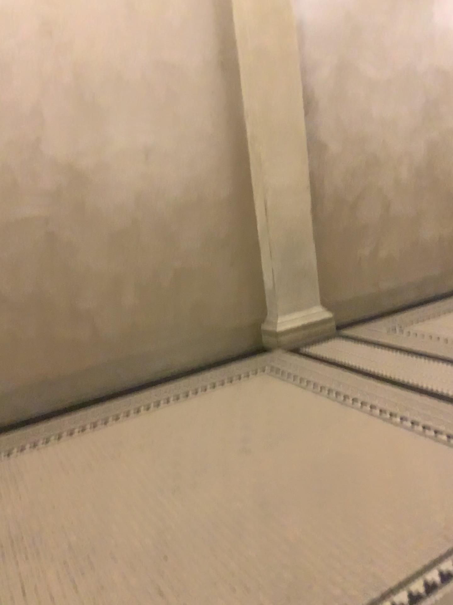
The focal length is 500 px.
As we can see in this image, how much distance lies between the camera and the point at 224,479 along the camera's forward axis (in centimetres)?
250

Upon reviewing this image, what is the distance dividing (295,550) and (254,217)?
3270 mm

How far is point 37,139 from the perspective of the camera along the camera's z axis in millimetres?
3750

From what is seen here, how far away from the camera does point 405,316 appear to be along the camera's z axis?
4.97m

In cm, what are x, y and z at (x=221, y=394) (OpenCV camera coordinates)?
(-3, 72, 365)

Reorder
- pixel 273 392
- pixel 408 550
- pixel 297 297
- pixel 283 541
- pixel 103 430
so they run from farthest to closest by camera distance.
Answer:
pixel 297 297 > pixel 273 392 > pixel 103 430 > pixel 283 541 > pixel 408 550

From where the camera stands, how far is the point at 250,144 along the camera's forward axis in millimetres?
4547

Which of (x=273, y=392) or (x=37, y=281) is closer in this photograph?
(x=273, y=392)

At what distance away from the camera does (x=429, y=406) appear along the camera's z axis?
3031mm

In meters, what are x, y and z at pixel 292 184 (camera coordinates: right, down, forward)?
(0.63, -1.05, 4.71)

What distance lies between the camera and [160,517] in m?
2.26

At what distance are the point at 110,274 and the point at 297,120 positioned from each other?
223 cm

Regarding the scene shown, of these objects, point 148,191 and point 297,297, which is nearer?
point 148,191

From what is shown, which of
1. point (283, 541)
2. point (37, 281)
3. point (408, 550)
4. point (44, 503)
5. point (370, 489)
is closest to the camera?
point (408, 550)

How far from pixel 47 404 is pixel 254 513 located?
232 centimetres

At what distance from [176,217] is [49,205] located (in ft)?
3.52

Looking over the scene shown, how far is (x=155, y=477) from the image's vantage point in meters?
2.61

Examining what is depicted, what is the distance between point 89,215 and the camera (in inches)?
158

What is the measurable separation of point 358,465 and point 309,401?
2.86 feet

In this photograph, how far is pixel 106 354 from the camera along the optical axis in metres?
4.22

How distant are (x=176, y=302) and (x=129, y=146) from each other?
4.53 ft

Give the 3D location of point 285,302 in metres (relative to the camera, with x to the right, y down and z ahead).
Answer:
(0.59, 0.07, 4.91)

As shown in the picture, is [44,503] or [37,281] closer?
[44,503]
